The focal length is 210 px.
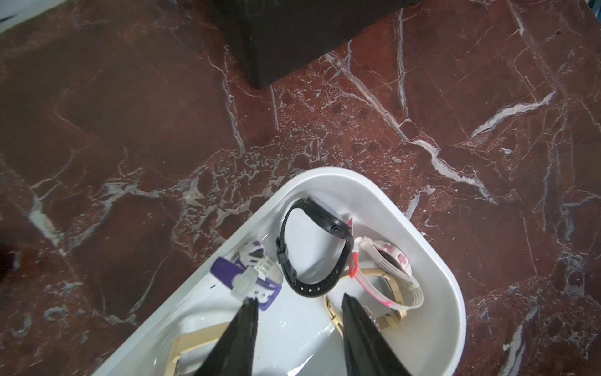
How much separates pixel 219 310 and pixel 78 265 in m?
0.124

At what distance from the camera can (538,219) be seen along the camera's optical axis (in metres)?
0.235

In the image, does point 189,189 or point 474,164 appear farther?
point 474,164

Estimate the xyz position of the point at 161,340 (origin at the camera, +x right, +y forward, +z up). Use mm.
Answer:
(-108, 164, -112)

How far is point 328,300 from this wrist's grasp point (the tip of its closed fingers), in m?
0.107

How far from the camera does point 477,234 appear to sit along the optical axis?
224mm

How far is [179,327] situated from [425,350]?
19.9 cm

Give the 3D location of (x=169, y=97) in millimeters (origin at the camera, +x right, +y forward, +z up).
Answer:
(-124, 200, 80)

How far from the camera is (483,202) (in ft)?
0.751

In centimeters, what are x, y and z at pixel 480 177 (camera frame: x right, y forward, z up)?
(19.9, 23.1, 1.0)

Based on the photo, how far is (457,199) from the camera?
22.5 cm

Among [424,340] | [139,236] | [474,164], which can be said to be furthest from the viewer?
[474,164]

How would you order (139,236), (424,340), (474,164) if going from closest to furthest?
(424,340) < (139,236) < (474,164)

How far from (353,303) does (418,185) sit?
17.6 cm

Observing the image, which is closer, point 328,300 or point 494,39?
point 328,300

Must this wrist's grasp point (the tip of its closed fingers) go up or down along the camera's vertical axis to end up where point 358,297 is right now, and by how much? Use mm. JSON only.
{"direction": "down", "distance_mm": 47}

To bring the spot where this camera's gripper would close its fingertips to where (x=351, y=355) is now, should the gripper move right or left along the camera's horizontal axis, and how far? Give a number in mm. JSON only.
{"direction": "right", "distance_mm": 20}

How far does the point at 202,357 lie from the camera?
17.8 centimetres

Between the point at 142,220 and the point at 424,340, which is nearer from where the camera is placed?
the point at 424,340

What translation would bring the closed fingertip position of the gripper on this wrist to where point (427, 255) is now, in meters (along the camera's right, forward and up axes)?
(0.089, 0.052, 0.006)

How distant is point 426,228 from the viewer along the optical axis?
8.59 inches

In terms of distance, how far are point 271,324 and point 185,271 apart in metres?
0.089

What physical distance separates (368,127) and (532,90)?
21.3 cm

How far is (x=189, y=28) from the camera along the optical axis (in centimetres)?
20.8

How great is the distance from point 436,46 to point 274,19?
0.210 meters

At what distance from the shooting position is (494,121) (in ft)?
0.788

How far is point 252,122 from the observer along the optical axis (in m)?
0.207
